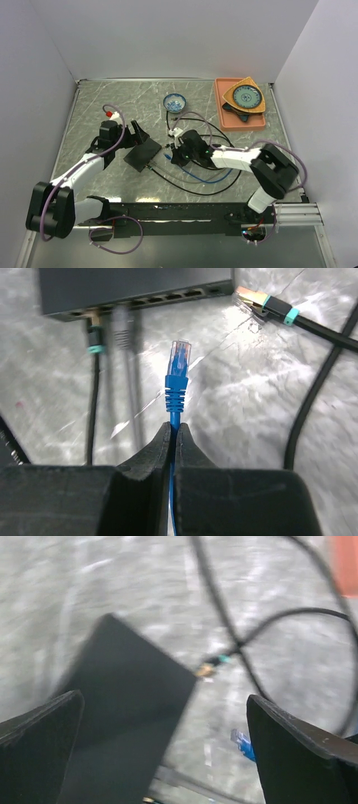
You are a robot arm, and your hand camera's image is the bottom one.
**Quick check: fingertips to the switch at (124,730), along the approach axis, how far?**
~1.9cm

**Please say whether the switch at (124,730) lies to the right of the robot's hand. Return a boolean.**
false

